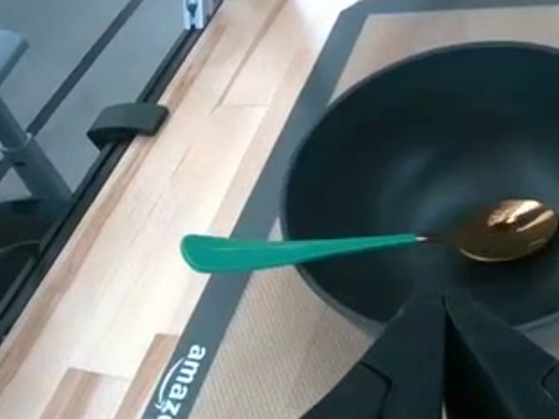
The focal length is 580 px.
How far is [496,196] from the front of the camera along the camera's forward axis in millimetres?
275

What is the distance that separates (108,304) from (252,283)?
0.285ft

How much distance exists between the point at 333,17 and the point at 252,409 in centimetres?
30.4

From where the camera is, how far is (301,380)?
0.27 metres

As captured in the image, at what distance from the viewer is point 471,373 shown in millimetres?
76

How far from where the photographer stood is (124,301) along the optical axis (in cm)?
34.7

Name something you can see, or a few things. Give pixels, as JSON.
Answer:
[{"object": "green-handled spoon", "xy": [299, 252]}]

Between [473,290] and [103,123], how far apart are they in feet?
1.00

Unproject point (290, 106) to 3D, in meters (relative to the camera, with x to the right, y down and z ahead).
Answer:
(0.009, -0.070, 0.402)

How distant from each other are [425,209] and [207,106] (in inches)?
8.20

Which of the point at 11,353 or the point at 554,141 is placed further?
the point at 11,353

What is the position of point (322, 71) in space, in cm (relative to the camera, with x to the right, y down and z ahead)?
(3.2, -9.8, 41.4)

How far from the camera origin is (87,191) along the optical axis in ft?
1.39

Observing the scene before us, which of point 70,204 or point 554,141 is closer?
point 554,141

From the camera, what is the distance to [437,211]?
282 millimetres

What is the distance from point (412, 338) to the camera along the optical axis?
8.0 centimetres

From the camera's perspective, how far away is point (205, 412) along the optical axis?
28.3 cm

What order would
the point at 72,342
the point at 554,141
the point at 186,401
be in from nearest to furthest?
the point at 554,141, the point at 186,401, the point at 72,342
